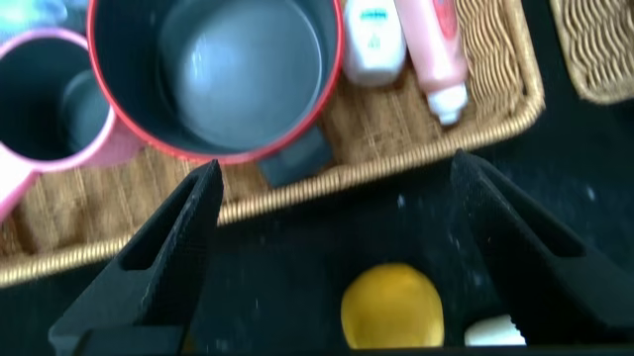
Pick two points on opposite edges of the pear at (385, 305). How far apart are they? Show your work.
Actual size ~ 6.9 cm
Opposite edges: (341, 307), (441, 304)
Size in the image = sqrt((441 - 341)**2 + (307 - 304)**2) = 100 px
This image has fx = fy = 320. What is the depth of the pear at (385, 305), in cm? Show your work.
Distance = focal length * actual size / size in the image = 320 * 6.9 / 100 = 22.1 cm
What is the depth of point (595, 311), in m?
0.06
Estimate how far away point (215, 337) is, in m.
0.26
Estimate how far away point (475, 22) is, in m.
0.23
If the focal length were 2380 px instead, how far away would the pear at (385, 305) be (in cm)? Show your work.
Distance = focal length * actual size / size in the image = 2380 * 6.9 / 100 = 164.2 cm
